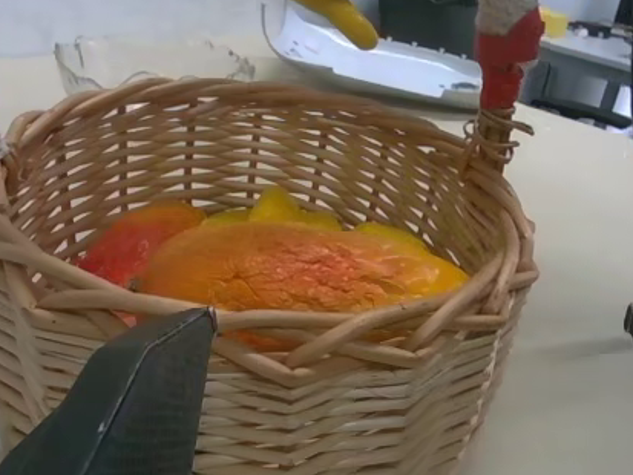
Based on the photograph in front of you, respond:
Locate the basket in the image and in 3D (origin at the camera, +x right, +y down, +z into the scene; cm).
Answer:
(247, 417), at (-1.7, 4.4, 14.7)

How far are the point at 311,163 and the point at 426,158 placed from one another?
0.07 meters

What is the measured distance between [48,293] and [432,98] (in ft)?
1.90

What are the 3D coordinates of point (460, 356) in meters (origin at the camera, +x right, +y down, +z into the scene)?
(0.040, 0.033, 0.165)

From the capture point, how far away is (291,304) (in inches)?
6.17

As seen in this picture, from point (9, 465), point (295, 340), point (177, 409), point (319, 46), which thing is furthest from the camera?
point (319, 46)

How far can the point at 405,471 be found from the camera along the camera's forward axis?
0.571 ft

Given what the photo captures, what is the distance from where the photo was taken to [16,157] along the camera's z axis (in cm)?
19.4

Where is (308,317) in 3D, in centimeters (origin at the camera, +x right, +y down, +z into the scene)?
(-0.2, 1.8, 13.5)

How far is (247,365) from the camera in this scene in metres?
0.13

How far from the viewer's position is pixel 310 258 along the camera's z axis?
173 millimetres

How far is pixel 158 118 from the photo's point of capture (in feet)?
0.89

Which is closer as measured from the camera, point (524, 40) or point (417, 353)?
point (417, 353)

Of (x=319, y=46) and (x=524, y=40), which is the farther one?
(x=319, y=46)

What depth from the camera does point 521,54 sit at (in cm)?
20.6

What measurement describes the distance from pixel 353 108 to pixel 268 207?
6.1cm

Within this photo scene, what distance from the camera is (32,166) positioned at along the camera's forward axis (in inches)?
8.64

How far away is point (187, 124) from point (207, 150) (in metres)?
0.02
